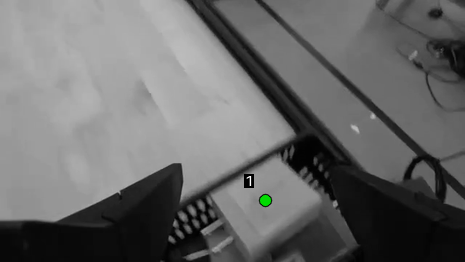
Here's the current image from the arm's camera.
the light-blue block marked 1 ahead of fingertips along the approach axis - 0.023 m.
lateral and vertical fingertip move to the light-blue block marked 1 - 0.009 m to the right, 0.033 m down.
